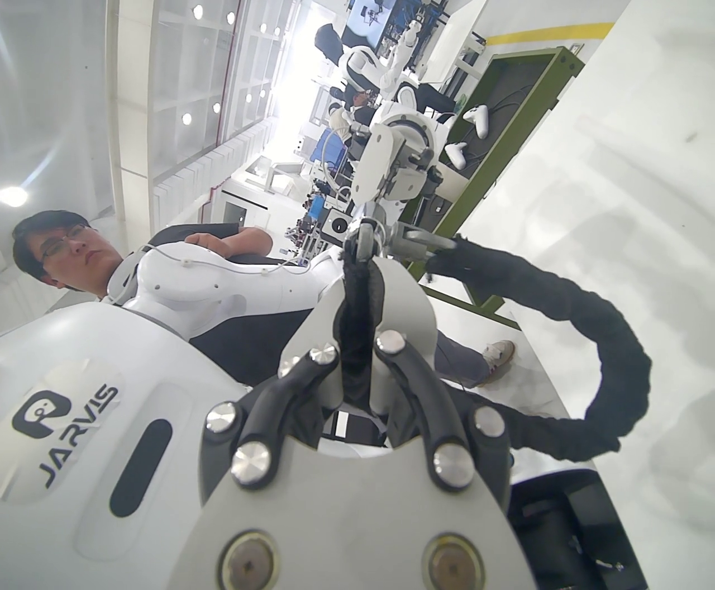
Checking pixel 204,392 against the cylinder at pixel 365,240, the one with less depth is the cylinder at pixel 365,240.
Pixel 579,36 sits 1.46 m from the camera.
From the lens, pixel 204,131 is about 5.29 m away.
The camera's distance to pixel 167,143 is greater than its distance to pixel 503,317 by 3.61 m.
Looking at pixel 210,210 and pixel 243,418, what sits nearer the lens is pixel 243,418.
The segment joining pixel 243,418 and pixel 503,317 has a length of 1.02 m.
